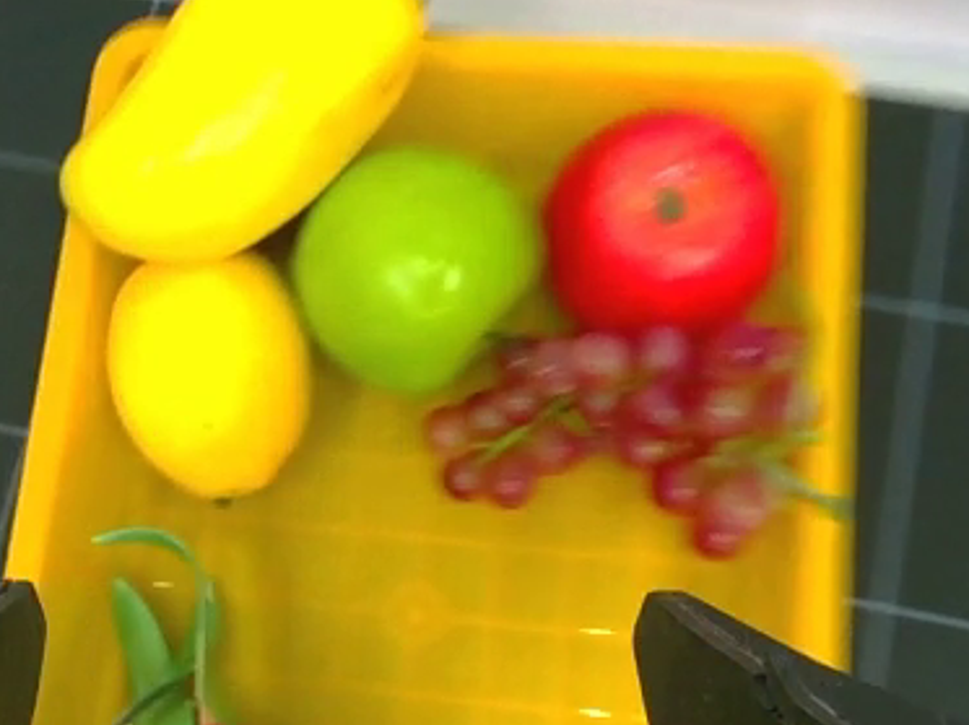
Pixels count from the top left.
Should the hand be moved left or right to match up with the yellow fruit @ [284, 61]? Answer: Left
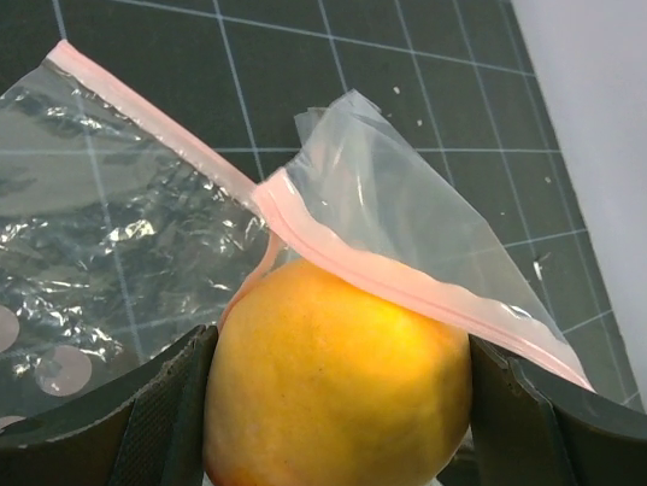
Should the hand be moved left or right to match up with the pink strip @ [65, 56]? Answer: Left
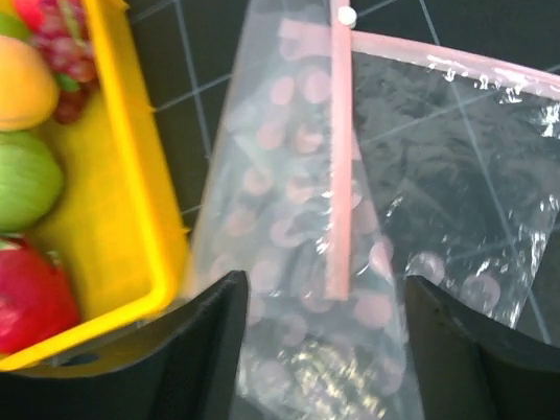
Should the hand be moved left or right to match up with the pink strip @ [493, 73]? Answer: Right
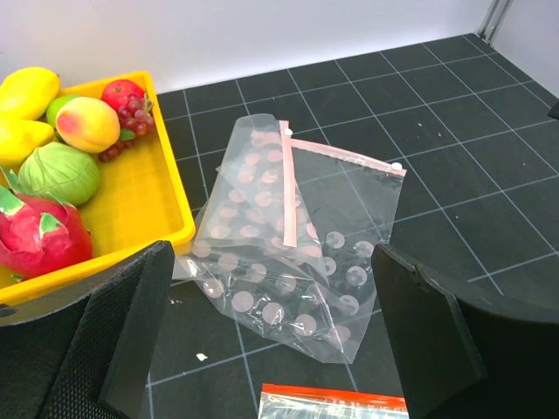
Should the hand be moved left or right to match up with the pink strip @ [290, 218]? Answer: Right
